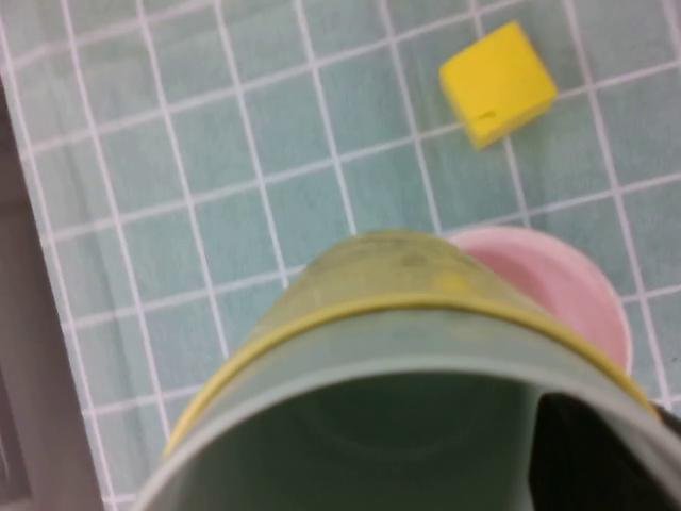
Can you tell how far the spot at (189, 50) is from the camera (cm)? Estimated at 32.4 centimetres.
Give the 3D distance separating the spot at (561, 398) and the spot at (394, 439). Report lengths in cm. That's roughly 6.5 centimetres.
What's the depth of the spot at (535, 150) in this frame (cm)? Depth: 28.9 centimetres.
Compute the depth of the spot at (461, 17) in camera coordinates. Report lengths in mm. It's 301 millimetres away.
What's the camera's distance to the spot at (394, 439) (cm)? Estimated at 16.6 centimetres.
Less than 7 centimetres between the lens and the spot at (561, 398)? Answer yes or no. No.
